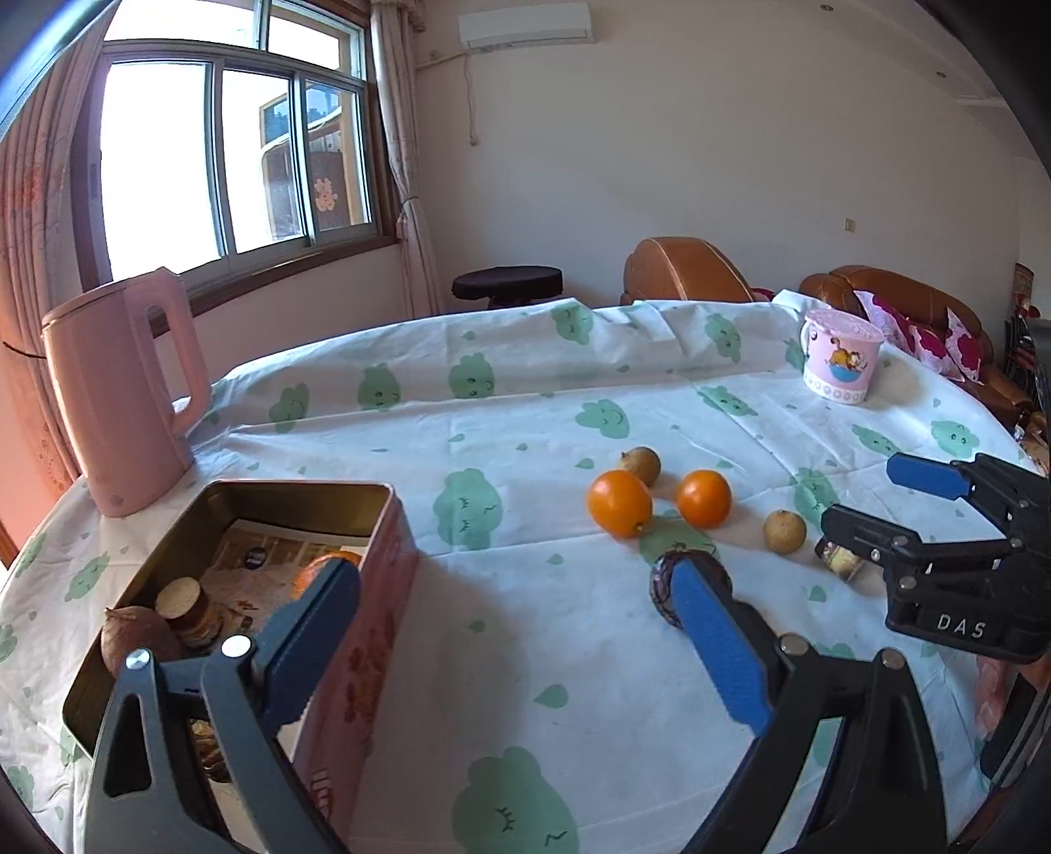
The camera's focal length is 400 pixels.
> To slide the pink cartoon cup to the nearest side edge of the photo, which way should it move, right or left?
A) left
B) right
B
> If the arm must stay on the far side of the orange seen at x=618, y=499 from the pink cartoon cup, which side of the orange seen at x=618, y=499 should it be on, right or left?
A) left
B) right
A
